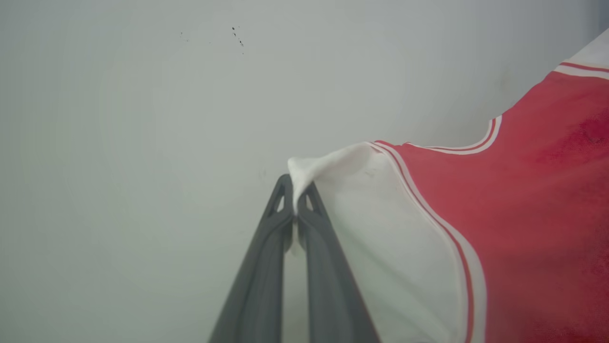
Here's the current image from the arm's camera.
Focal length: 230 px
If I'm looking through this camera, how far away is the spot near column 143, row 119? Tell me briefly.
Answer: The depth is 405 mm.
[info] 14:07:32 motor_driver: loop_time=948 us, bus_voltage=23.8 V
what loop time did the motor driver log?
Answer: the logged loop time was 948 us.
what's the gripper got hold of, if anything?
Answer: it's pinching the edge of a piece of red and white fabric.
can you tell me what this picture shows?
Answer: a dark gripper is pinching a red and white piece of fabric, possibly a shirt, in front of a plain pale grey surface with a few small dark specks.
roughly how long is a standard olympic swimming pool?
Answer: an olympic swimming pool is 50 metres long.
